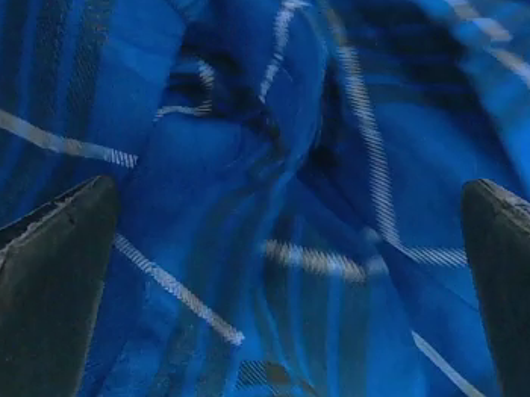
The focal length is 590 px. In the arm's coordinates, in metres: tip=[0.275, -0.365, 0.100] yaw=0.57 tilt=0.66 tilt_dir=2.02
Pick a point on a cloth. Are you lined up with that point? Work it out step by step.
Cloth: at (289, 106)
Where the gripper would land if lowered vertically: (289, 190)
Error right in the picture ≈ 0.000 m
Error up in the picture ≈ 0.022 m
Picture right, in the arm's axes = (cos(yaw), sin(yaw)) = (cos(0.57), sin(0.57)) = (0.842, 0.540)
Picture up, in the arm's axes = (-sin(yaw), cos(yaw)) = (-0.540, 0.842)
Move = error right × picture right + error up × picture up = 0.000 × (0.842, 0.540) + 0.022 × (-0.540, 0.842) = (-0.012, 0.019) m
Target = tip + move = (0.275, -0.365) + (-0.012, 0.019) = (0.263, -0.346) m
Distance to move = √((-0.012)² + 0.019²) = 0.022 m
Lined up (within 0.02 m)? 0.022 ≥ 0.02, so no
